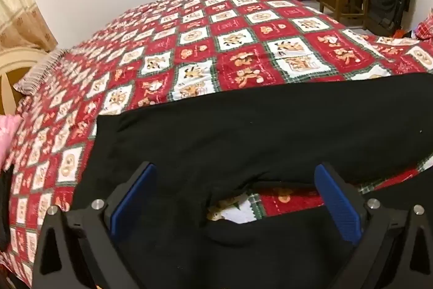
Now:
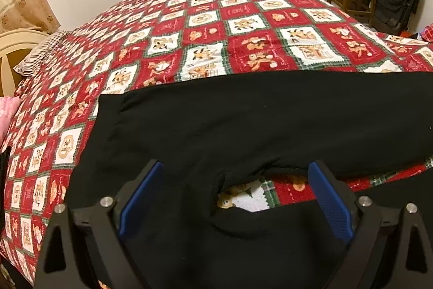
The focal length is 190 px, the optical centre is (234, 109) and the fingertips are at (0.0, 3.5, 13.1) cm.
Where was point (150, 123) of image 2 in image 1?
[145, 141]
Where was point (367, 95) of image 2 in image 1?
[355, 103]
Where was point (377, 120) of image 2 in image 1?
[365, 128]
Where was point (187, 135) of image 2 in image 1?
[180, 151]
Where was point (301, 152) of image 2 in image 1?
[289, 164]
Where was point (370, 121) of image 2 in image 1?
[357, 130]
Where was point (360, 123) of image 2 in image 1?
[347, 133]
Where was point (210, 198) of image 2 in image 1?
[201, 211]
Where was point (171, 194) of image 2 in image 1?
[166, 207]
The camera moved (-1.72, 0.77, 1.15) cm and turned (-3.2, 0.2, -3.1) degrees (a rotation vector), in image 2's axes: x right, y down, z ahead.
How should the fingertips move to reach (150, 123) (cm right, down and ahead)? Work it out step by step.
Same point in image 1: (145, 141)
Lens distortion: too large to triangulate
Depth by eye ≈ 24.3 cm
Right of the camera ≈ -11.7 cm
Down from the camera ≈ 1.9 cm
From the fingertips = (right, down, depth) - fingertips = (-11.7, 1.9, 24.3) - (0.0, 3.5, 13.1) = (-11.7, -1.6, 11.2) cm
Between the fingers? no
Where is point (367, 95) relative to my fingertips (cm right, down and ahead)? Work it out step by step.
Same point in image 1: (355, 103)
Lens distortion: too large to triangulate
Depth by eye ≈ 20.8 cm
Right of the camera ≈ 17.9 cm
Down from the camera ≈ -1.9 cm
From the fingertips = (right, down, depth) - fingertips = (17.9, -1.9, 20.8) - (0.0, 3.5, 13.1) = (17.9, -5.4, 7.7) cm
Between the fingers? no
